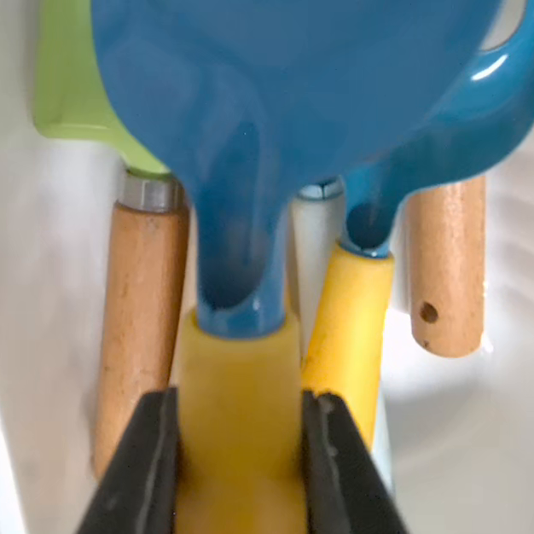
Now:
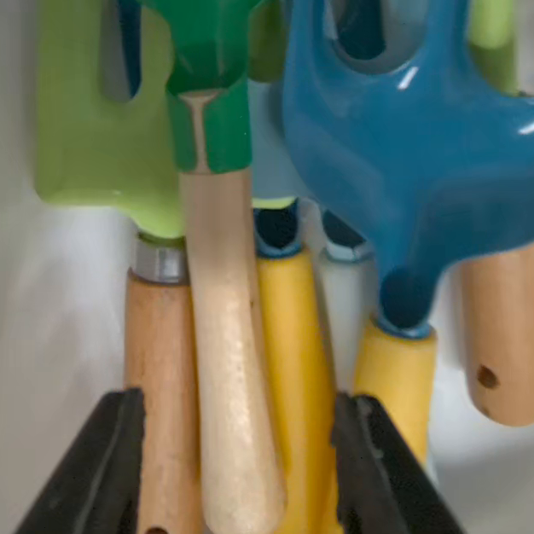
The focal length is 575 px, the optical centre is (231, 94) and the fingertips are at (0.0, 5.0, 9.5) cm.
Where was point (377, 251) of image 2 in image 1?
[346, 187]
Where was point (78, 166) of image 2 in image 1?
[74, 103]
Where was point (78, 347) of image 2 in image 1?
[62, 274]
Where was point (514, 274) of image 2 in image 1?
[457, 217]
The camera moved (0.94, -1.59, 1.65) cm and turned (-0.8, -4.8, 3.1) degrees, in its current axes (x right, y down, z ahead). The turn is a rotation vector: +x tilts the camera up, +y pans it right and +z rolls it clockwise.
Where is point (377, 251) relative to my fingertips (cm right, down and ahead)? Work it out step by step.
In image 1: (346, 187)
Lens distortion: small
Without the rotation = (346, 187) rotated by (0.8, 4.8, -3.1) degrees = (402, 173)
Shift in y = 173 - 251 = -78 px
Pixels from centre = 173 - 94 = 79 px
Depth = (focal length * move down - pixels from centre * move ahead) / shift = (575 * (-1.59) - 79 * 1.65) / (-78) = (-914.25 - 130.35) / (-78) = -1044.6 / (-78) = 13.4 cm
Right of the camera ≈ 3.4 cm
Down from the camera ≈ 3.4 cm
Offset = (right, down, depth) - fingertips = (3.4, 3.4, 13.4) - (0.0, 5.0, 9.5) = (3.4, -1.6, 3.9) cm
Would closing now pinch that exact spot? no
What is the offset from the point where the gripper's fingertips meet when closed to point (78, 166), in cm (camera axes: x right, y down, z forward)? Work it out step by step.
In image 1: (74, 103)
Lens distortion: small
Without the rotation = (74, 103) rotated by (0.8, 4.8, -3.1) degrees = (125, 102)
Shift in y = 102 - 166 = -64 px
Pixels from centre = 102 - 94 = 8 px
Depth = (focal length * move down - pixels from centre * move ahead) / shift = (575 * (-1.59) - 8 * 1.65) / (-64) = (-914.25 - 13.2) / (-64) = -927.45 / (-64) = 14.5 cm
Right of the camera = (x - centre x) * depth / focal length = (78 - 231) * 14.5 / 575 = -3.9 cm
Down from the camera = (y - centre y) * depth / focal length = (166 - 94) * 14.5 / 575 = 1.8 cm
Offset = (right, down, depth) - fingertips = (-3.9, 1.8, 14.5) - (0.0, 5.0, 9.5) = (-3.9, -3.2, 5.0) cm
Would closing now pinch that exact spot? no
